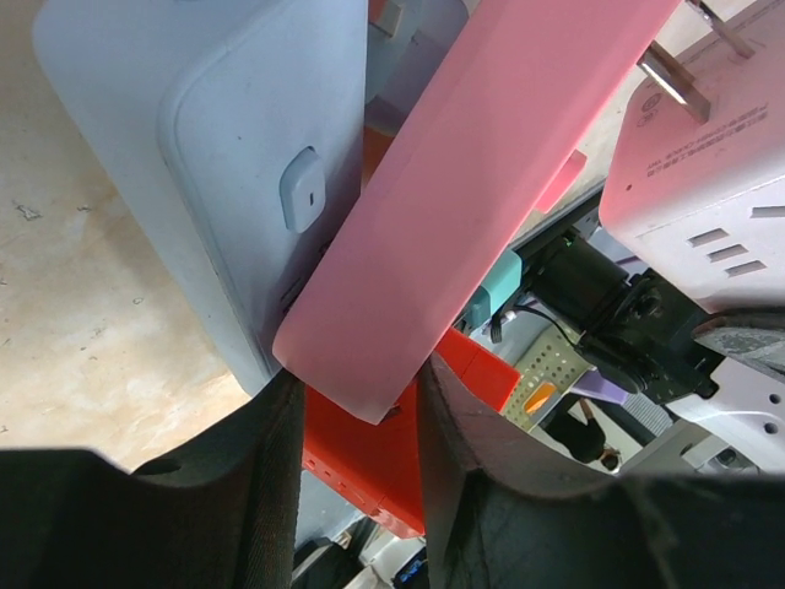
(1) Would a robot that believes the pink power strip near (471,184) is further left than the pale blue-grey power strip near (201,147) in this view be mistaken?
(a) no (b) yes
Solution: b
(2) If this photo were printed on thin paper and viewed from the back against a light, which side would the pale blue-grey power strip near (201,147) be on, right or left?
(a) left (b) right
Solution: b
